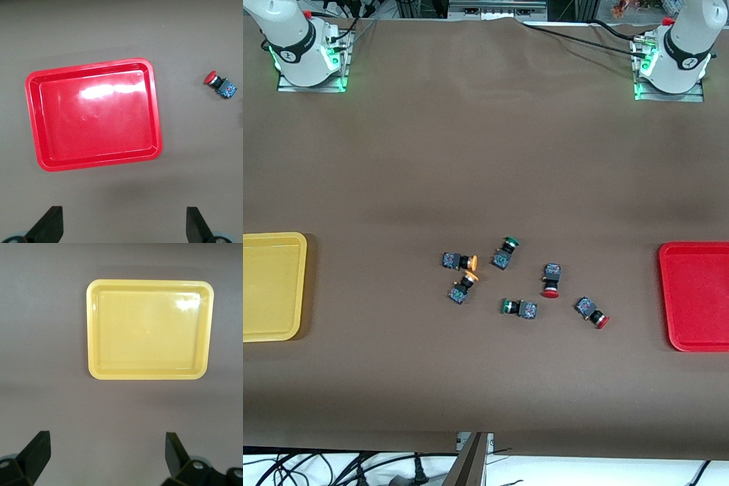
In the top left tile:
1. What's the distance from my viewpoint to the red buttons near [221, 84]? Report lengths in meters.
Around 0.534 meters.
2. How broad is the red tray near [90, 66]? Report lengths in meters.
It measures about 0.331 meters.
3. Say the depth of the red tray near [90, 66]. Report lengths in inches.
Estimated at 20.7 inches.
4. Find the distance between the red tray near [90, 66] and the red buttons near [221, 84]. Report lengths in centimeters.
33.5 centimeters
